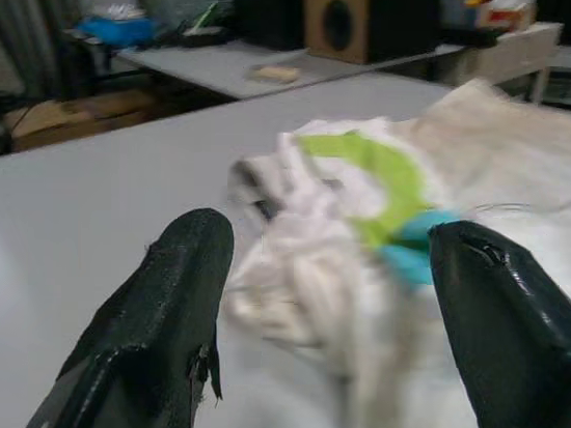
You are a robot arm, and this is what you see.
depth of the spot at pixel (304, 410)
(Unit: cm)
22.3 centimeters
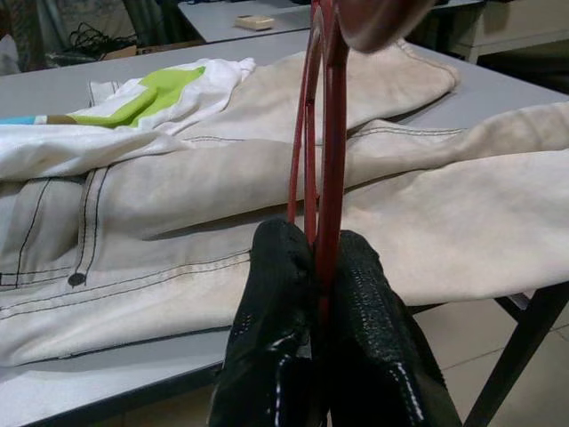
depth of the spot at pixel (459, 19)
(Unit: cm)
92.1 centimeters
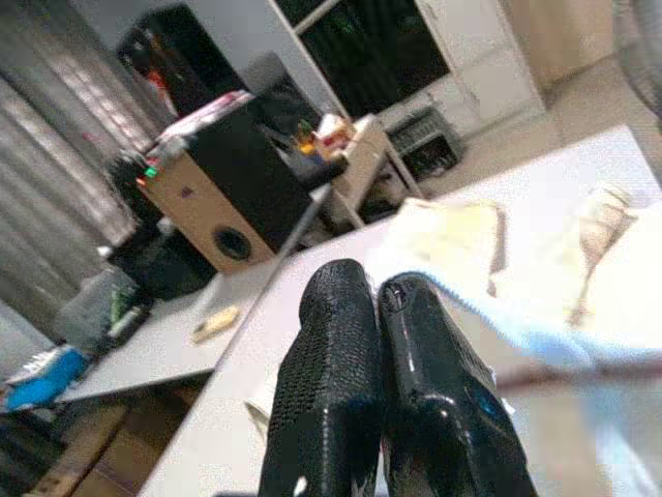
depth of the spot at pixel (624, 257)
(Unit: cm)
39.1 centimeters
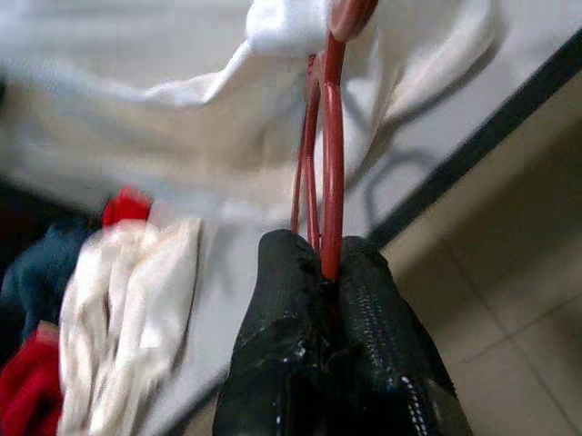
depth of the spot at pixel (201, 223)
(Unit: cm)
34.7 centimeters
